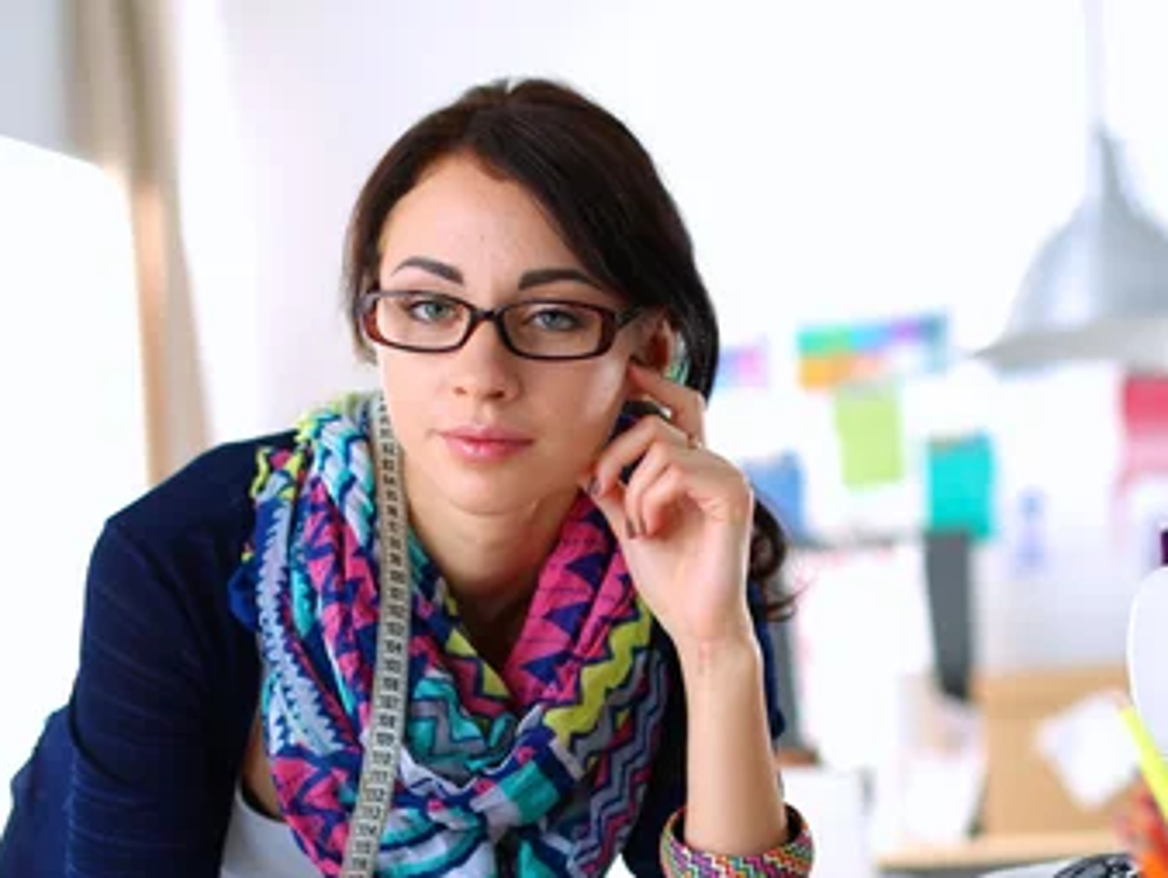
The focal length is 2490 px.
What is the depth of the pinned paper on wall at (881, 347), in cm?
499.6
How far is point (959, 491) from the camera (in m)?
4.953
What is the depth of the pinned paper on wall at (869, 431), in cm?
501.6
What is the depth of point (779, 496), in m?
5.062
